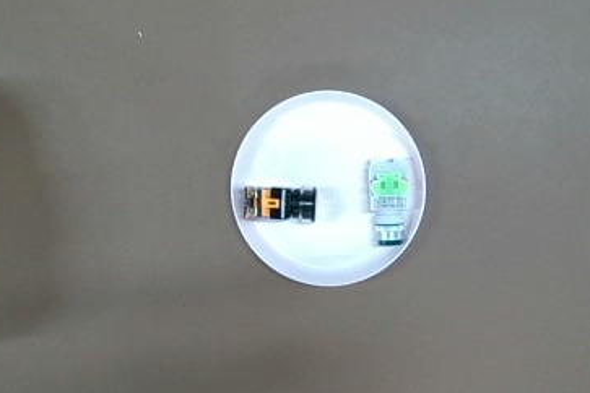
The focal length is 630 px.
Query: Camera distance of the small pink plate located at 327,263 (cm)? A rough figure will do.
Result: Close to 62cm.
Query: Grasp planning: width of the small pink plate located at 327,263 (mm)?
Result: About 185mm.
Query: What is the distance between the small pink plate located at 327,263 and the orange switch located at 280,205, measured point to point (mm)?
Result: Around 78mm.
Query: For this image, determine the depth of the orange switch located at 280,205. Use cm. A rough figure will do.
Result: I'd estimate 58cm.
